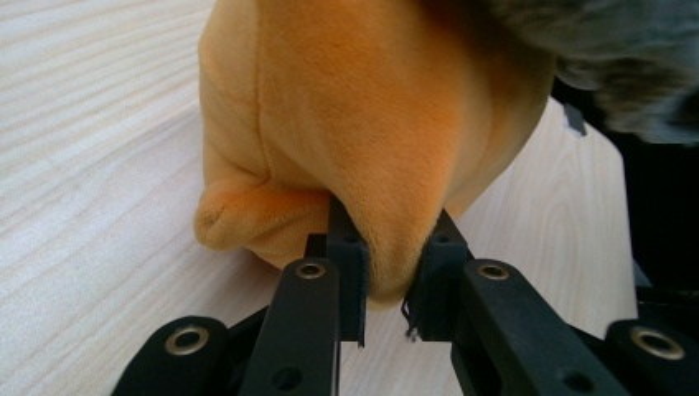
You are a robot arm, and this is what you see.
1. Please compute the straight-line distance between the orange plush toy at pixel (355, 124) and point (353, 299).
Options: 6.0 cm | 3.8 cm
3.8 cm
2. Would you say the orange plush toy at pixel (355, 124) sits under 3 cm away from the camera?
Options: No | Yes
No
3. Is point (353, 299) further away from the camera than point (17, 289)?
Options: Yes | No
No
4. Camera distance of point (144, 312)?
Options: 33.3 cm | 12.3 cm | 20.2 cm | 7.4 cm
12.3 cm
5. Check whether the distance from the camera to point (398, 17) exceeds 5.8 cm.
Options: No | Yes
Yes
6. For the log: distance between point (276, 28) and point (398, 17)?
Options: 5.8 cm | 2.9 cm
2.9 cm
